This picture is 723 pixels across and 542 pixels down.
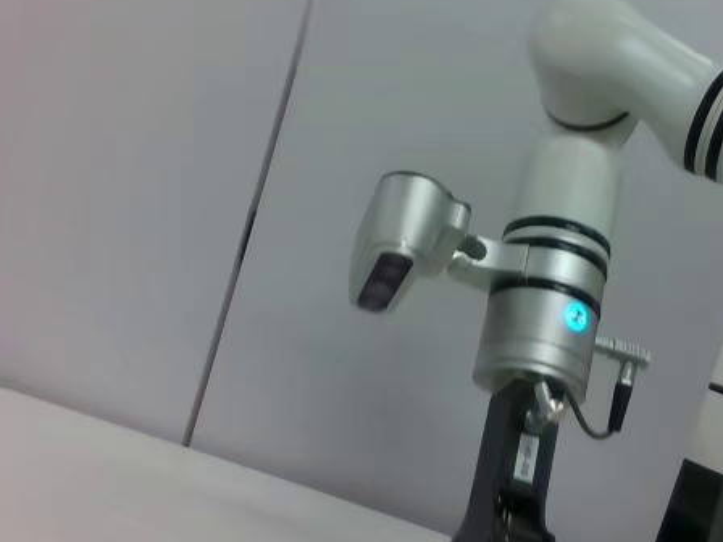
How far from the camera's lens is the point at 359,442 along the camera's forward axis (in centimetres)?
80.6

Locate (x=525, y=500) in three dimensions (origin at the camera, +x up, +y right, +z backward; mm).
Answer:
(-109, 78, -467)

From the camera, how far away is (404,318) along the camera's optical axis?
0.789 m

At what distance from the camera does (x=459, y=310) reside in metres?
0.783

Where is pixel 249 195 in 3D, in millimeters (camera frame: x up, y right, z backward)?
(60, -90, -791)

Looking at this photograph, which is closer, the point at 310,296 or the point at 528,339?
the point at 528,339

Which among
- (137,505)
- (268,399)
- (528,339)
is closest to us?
(528,339)

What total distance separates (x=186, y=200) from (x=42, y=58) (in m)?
0.160

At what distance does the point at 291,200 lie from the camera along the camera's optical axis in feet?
2.584

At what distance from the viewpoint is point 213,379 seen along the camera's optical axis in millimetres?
814

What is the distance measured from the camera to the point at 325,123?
77.5 cm

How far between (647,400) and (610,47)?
0.349 metres

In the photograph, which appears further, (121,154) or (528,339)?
(121,154)

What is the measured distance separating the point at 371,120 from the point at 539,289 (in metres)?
0.305

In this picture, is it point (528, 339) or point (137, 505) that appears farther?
point (137, 505)

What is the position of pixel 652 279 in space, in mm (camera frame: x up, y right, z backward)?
(-7, 227, -762)

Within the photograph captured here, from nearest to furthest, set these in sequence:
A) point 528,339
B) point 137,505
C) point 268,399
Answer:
point 528,339 → point 137,505 → point 268,399

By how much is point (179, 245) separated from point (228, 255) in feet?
0.133

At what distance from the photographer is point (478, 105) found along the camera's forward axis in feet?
2.489

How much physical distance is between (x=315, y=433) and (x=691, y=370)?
0.996 feet

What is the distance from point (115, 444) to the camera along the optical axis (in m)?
0.776

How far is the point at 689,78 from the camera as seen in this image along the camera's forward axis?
0.511 metres

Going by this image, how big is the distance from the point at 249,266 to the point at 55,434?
0.194 metres
